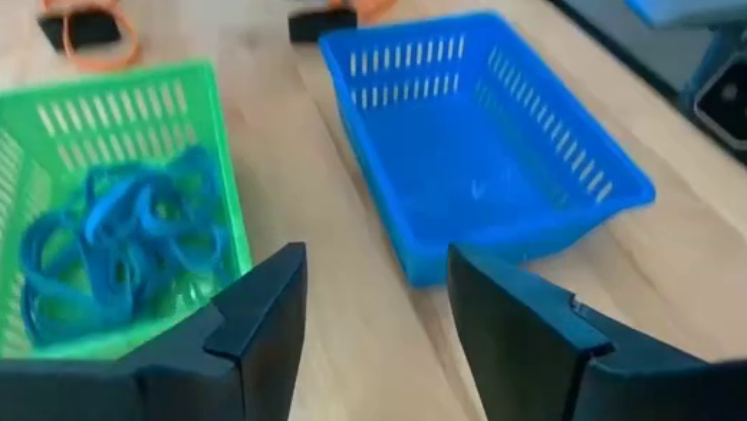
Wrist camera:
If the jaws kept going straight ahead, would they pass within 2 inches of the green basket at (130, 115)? No.
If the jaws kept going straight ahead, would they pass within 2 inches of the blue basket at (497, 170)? No.
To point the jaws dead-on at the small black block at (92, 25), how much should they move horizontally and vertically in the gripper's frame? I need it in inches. Left: 7.5 inches, then up: 2.1 inches.
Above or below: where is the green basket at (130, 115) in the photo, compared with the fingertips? Above.
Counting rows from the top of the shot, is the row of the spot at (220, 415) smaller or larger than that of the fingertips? Larger.
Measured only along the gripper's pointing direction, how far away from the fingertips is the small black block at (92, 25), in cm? 26.2 centimetres.
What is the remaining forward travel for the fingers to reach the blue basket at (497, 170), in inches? 6.5 inches.
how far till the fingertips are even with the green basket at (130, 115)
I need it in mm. 153 millimetres.
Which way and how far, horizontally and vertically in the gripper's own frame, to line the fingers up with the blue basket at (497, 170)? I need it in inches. Right: 3.3 inches, then down: 1.1 inches.
